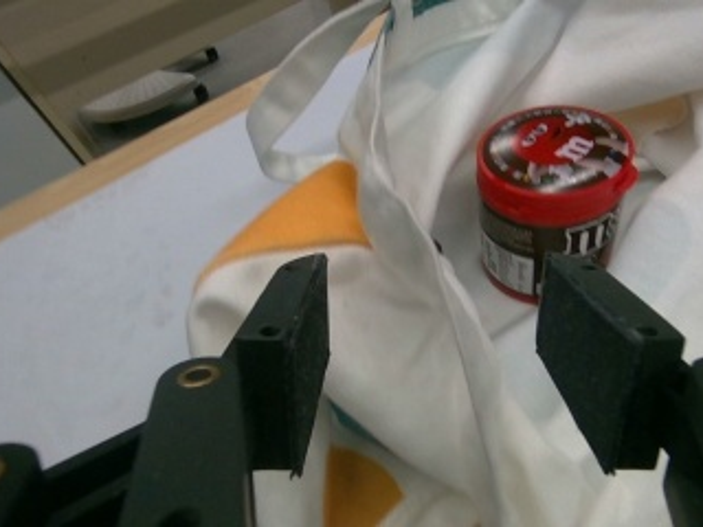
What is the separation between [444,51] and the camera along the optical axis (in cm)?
26.3

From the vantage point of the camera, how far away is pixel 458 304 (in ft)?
0.45

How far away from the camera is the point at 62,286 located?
0.34 m

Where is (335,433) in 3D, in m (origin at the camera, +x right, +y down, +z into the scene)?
(-0.007, 0.073, 0.204)

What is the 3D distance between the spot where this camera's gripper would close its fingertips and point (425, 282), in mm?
48

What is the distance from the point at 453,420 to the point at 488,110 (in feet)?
0.53

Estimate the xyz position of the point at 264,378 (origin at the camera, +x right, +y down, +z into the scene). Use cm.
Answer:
(-1.3, 1.7, 7.3)

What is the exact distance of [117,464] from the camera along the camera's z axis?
6.5cm

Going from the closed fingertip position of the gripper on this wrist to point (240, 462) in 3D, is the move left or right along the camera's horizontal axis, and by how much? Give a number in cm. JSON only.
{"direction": "left", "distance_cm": 3.0}

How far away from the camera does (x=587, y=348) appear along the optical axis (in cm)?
8.0

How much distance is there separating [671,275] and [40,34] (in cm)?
139.6

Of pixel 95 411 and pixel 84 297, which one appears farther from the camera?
pixel 84 297

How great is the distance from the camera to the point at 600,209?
0.18 meters

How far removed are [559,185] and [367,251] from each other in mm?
80

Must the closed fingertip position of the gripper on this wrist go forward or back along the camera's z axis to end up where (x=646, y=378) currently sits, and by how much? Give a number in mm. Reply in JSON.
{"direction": "back", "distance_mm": 45}

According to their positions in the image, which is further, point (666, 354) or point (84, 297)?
point (84, 297)

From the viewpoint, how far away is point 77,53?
1212mm

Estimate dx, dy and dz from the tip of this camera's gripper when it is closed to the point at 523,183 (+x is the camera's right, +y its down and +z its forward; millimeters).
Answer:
(51, -40, 74)

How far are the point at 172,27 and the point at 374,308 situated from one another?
1.39 meters

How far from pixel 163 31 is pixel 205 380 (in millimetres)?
1456

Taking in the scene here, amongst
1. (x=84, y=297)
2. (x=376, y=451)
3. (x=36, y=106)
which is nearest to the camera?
(x=376, y=451)

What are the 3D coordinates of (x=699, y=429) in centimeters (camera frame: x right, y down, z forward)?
(4.5, 2.1, 5.8)

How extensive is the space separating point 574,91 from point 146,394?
0.28m

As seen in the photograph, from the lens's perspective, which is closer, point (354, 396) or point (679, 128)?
point (354, 396)

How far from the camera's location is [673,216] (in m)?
0.19

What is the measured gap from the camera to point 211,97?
1.81 metres

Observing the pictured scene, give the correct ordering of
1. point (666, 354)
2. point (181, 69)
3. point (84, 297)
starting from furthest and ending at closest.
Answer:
point (181, 69)
point (84, 297)
point (666, 354)
